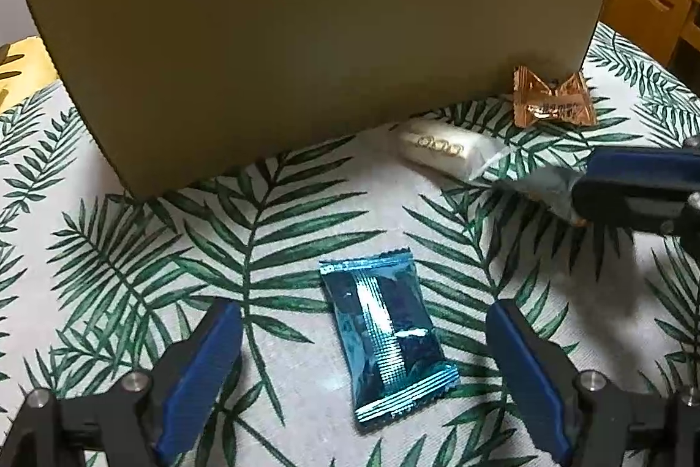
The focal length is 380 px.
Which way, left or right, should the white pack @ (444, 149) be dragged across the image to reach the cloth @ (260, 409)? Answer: left
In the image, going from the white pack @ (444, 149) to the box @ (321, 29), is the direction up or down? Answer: up
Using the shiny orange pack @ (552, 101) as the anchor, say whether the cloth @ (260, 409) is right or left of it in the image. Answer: left
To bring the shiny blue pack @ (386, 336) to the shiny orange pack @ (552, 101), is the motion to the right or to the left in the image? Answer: right
